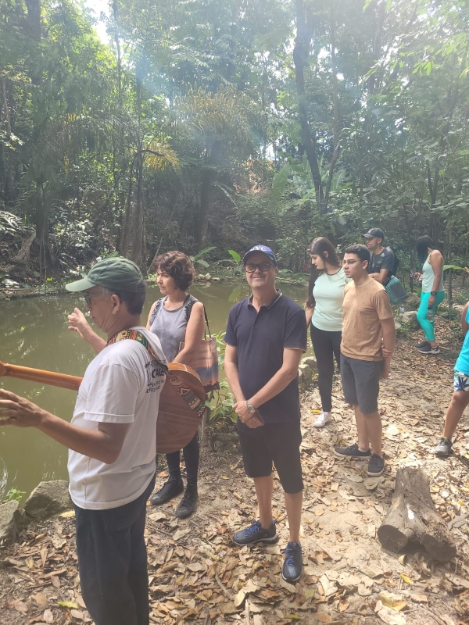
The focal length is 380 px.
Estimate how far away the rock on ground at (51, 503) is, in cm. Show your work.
Opposite edges: (24, 504), (72, 504)
Physical span ~ 34.1 cm
Apparent span = 72 - 24 = 48 px
Depth = focal length * physical span / apparent span = 380 * 34.1 / 48 = 270.0 cm
